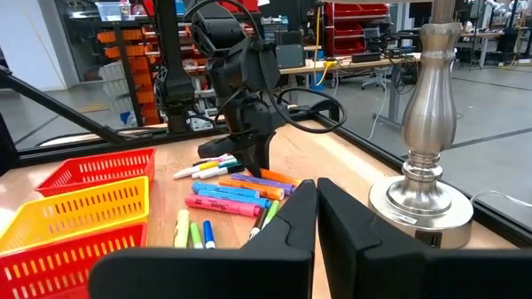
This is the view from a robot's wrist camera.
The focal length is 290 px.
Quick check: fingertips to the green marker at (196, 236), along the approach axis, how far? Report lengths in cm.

~20 centimetres.

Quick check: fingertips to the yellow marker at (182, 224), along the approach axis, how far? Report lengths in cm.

~22 centimetres.

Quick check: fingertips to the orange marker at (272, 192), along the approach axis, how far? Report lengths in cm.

~29 centimetres.

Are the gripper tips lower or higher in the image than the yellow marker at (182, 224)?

Higher.

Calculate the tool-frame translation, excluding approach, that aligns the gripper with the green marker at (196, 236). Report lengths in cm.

Left by 13 centimetres and down by 19 centimetres.

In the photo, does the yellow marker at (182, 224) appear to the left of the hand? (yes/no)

Yes.

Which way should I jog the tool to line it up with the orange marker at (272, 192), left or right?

Left.

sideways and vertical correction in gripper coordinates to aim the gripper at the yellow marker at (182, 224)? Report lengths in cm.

Left by 15 centimetres and down by 18 centimetres.

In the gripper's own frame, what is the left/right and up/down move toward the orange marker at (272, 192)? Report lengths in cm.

Left by 3 centimetres and down by 18 centimetres.

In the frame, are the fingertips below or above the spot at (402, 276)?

Above.

